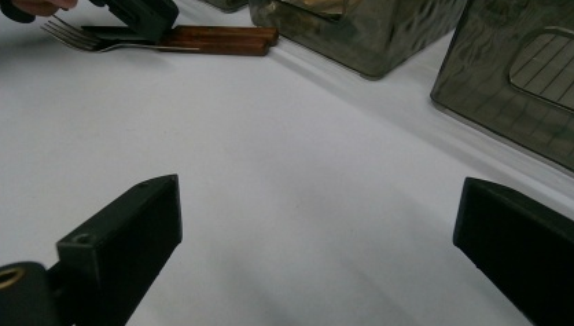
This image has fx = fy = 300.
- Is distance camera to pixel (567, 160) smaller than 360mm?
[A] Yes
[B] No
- A
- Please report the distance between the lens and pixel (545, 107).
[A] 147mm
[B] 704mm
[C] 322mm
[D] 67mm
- A
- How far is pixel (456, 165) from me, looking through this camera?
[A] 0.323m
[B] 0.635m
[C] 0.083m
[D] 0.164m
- D
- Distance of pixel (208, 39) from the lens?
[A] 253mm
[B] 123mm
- A
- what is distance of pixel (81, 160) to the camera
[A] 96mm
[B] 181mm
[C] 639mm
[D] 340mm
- B
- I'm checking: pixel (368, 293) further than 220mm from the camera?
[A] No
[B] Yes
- A
